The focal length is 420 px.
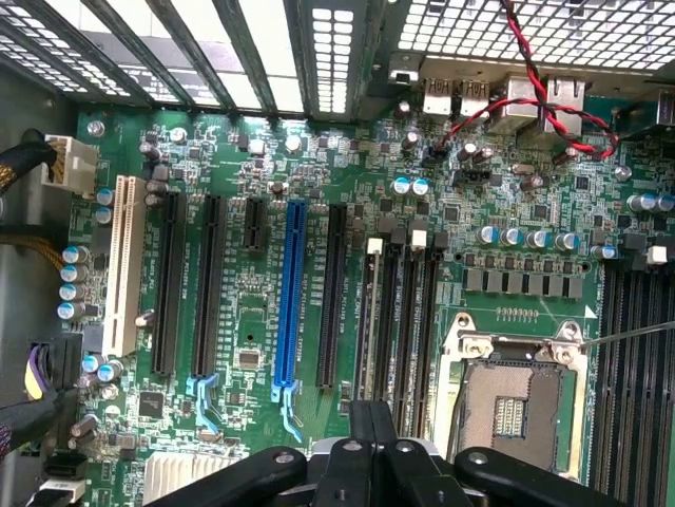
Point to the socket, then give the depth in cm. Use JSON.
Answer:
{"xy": [514, 396], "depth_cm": 21.1}

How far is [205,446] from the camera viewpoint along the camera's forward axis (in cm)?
21.0

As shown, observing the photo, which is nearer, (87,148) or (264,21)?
(264,21)

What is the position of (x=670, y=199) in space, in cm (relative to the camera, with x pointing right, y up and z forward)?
(16.7, 3.0, 20.5)

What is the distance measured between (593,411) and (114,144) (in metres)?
0.283

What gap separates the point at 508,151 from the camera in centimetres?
21.3

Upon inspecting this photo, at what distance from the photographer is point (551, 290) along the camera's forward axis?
207mm

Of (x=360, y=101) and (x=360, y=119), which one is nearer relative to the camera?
(x=360, y=101)

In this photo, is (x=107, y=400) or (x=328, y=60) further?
(x=107, y=400)

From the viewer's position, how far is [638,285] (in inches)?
8.26

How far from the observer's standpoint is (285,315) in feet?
0.660

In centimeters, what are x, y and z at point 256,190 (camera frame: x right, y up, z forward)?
(-4.1, 3.5, 21.2)

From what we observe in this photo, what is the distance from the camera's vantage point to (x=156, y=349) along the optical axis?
0.662 feet

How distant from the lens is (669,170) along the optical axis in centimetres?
21.5

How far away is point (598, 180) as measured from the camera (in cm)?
21.4

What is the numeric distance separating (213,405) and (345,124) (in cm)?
15.9

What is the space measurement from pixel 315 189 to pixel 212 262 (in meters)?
0.063

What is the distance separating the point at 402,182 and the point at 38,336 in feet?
0.637
